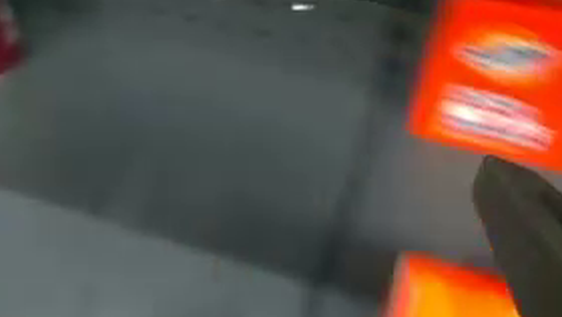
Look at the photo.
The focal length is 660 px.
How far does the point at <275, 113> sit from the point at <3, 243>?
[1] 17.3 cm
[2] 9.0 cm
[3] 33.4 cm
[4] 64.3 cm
1

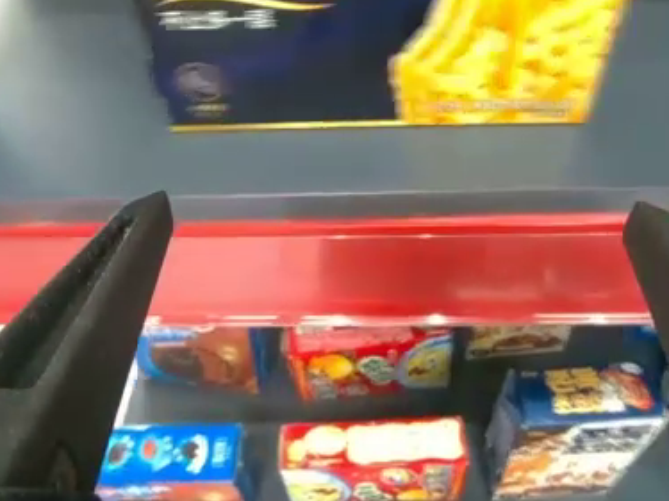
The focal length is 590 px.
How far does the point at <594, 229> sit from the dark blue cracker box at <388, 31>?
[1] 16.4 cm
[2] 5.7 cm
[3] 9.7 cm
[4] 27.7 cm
3

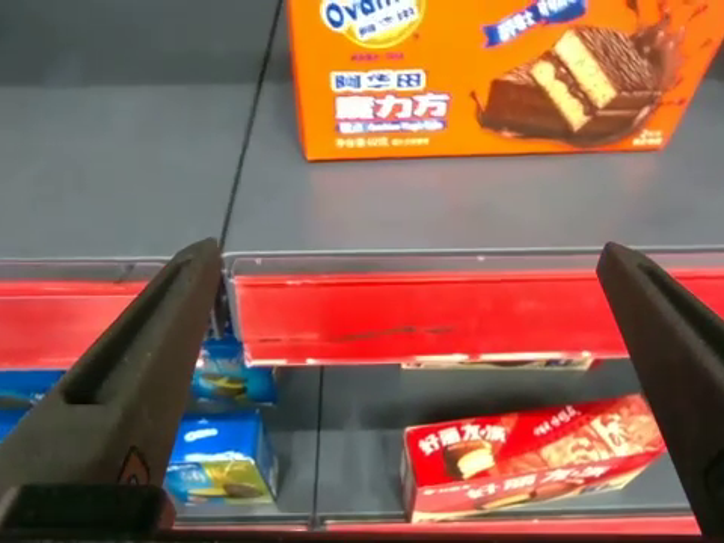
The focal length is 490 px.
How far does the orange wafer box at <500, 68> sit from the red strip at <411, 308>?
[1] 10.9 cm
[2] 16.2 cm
1

